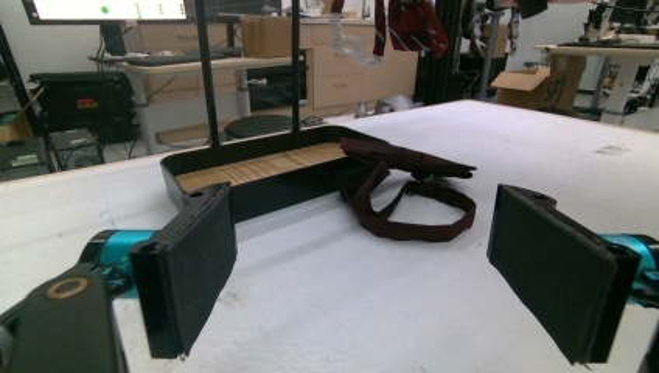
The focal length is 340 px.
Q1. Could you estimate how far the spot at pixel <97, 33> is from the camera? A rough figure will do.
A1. about 2.4 m

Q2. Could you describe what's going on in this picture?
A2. Two dark, flat gripper fingers with teal parts reach over a white tabletop in a cluttered workspace. Between and beyond them sits a black tray with a wooden-looking base, with a dark maroon piece of fabric draped over its edge. Behind the table are a monitor, cabinets, desks and cardboard boxes.

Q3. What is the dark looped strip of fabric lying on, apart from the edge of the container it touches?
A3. The white tabletop

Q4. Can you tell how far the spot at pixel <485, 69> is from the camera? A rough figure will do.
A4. about 3.3 m

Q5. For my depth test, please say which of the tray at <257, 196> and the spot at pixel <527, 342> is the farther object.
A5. the tray at <257, 196>

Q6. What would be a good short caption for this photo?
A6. Robot gripper facing fabric and a tray

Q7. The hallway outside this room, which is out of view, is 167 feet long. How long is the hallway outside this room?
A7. The hallway is 167 feet long.

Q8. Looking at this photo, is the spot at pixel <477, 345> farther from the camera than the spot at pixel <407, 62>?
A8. no

